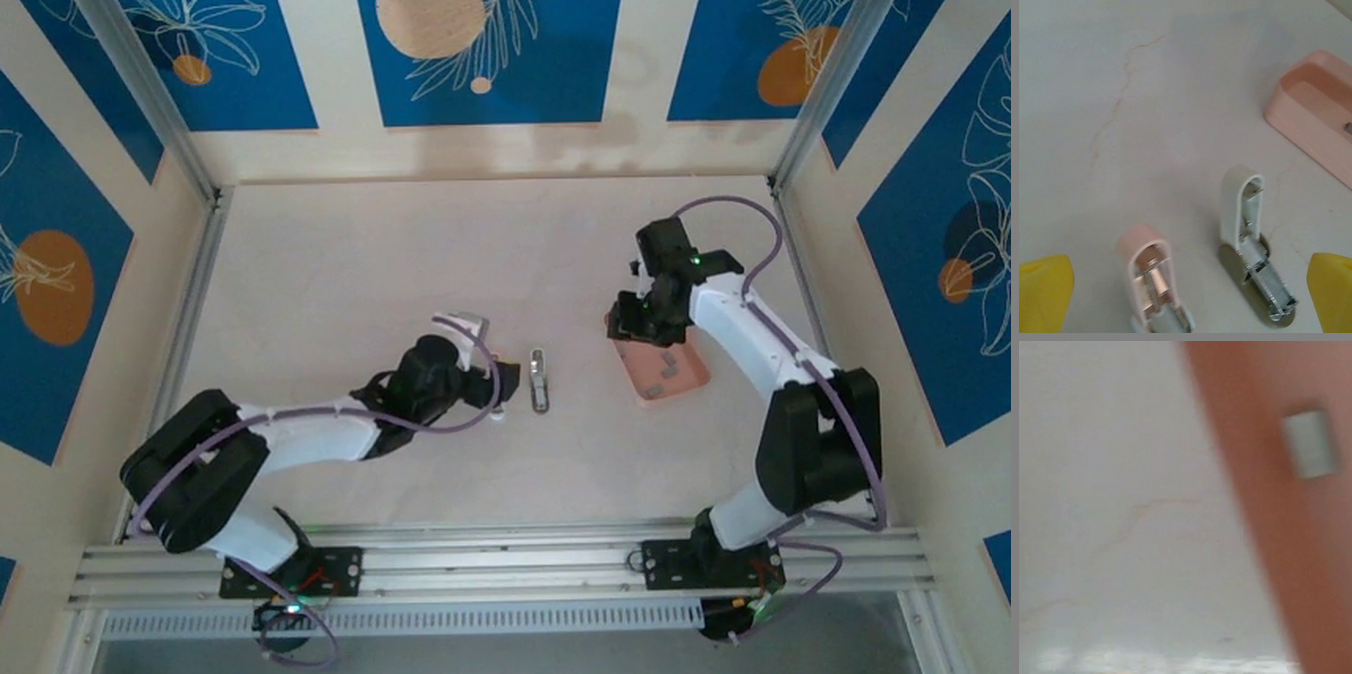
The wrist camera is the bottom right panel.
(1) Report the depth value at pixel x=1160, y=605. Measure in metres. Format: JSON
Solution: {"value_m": 0.212}
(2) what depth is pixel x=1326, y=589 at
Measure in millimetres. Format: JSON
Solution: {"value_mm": 189}
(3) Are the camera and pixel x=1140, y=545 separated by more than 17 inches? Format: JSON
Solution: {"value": false}
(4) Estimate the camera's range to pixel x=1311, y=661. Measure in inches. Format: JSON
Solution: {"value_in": 6.2}
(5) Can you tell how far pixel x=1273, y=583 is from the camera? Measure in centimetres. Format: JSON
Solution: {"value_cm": 14.9}
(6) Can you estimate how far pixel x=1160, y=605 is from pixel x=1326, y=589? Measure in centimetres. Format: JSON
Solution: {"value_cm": 6.1}
